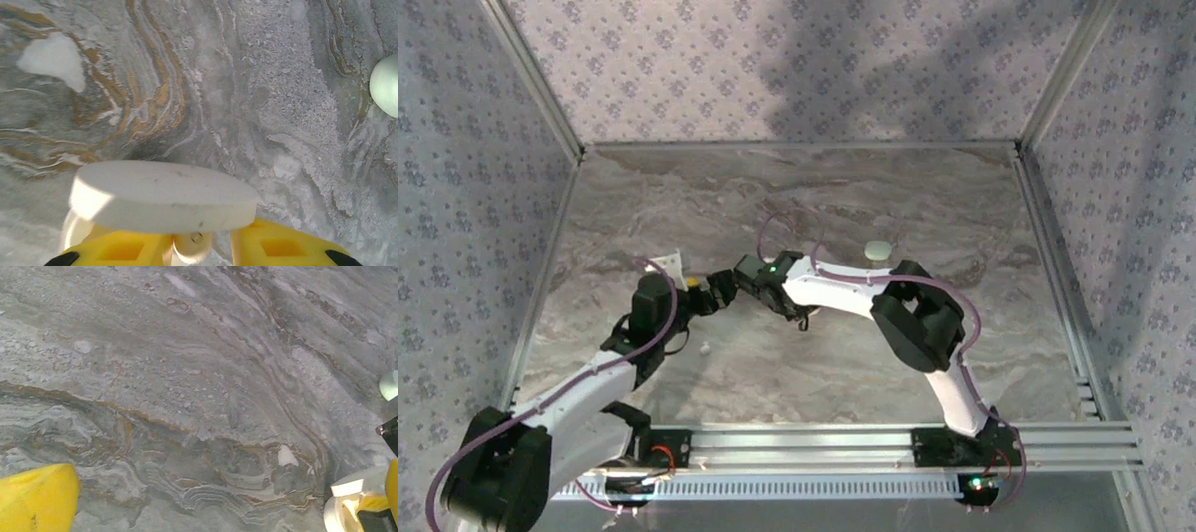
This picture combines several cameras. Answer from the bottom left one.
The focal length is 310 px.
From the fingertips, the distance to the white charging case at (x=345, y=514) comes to 19.1 cm.
